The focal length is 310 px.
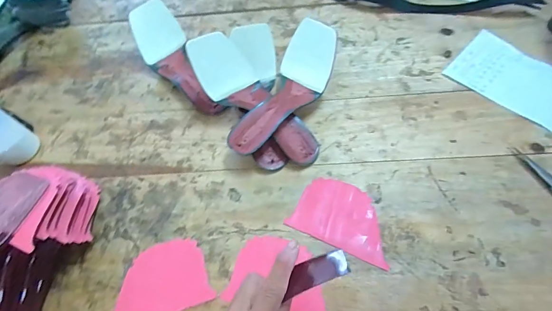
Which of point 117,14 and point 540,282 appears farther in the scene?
point 117,14

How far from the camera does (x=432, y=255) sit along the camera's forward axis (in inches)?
15.20

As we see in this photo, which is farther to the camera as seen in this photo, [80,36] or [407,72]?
[80,36]

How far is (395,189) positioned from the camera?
0.432 metres

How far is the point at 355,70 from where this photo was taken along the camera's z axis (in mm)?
551

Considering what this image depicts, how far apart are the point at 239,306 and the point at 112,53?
56.4 cm

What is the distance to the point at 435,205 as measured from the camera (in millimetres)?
417

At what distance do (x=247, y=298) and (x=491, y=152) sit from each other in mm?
400

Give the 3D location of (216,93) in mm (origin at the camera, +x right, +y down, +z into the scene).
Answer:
(-91, -94, 477)

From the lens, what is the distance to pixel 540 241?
1.266 feet

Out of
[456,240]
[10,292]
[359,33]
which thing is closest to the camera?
[10,292]

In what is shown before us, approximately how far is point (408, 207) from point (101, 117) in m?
0.507

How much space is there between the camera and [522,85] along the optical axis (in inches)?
20.19

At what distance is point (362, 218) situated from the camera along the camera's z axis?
0.414 metres

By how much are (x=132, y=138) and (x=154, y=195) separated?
11.6 cm

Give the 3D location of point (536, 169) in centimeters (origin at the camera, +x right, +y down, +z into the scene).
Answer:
(35.5, 1.8, 42.8)

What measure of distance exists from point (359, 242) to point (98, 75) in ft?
1.790

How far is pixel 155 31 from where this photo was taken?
0.571m

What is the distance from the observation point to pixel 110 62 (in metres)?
0.607

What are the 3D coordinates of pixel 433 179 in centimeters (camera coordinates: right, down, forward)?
(22.0, 3.4, 43.7)

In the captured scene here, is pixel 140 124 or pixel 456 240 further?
pixel 140 124

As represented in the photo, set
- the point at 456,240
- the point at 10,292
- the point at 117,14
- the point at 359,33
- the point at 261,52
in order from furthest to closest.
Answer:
the point at 117,14 > the point at 359,33 > the point at 261,52 > the point at 456,240 > the point at 10,292

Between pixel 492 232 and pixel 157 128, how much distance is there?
502 millimetres
